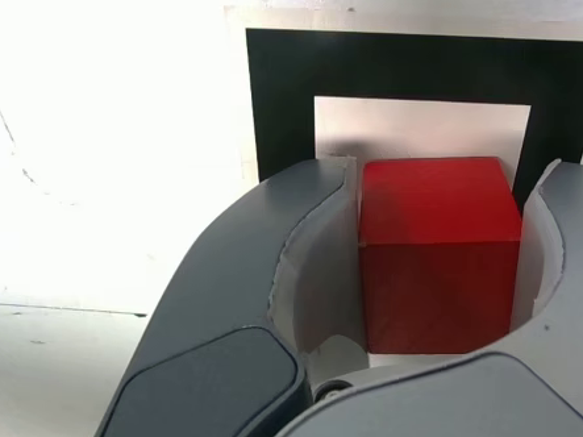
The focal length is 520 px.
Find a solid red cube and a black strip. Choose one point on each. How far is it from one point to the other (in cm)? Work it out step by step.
Solid red cube: pixel (440, 220), depth ~ 12.6 cm
Black strip: pixel (296, 66), depth ~ 14.2 cm
Offset in the image plane ~ 5.6 cm
Depth offset = 14.2 - 12.6 = 1.6 cm
Straight-line distance = sqrt(offset in the image plane**2 + depth offset**2) = sqrt(5.6**2 + 1.6**2) = 5.8 cm
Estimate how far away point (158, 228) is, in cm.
17.6
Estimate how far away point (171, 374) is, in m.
0.070
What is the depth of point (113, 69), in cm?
14.5
